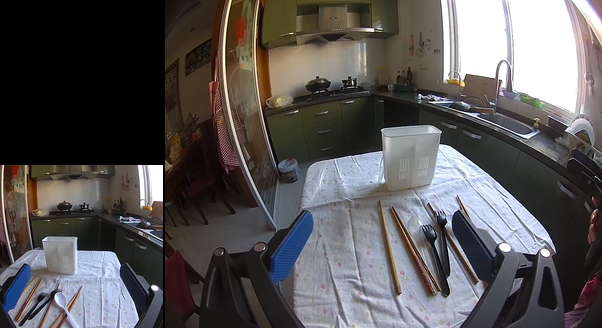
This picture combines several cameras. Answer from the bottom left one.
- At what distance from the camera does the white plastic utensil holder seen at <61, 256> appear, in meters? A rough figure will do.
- 0.45 m
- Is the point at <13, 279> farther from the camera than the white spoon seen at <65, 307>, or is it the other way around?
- the white spoon seen at <65, 307>
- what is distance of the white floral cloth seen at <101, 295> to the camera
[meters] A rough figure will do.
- 0.36 m
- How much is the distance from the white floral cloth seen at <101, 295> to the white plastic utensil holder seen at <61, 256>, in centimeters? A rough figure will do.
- 23 cm
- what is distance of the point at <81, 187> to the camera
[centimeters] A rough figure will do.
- 228 cm
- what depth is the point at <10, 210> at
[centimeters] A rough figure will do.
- 120 cm
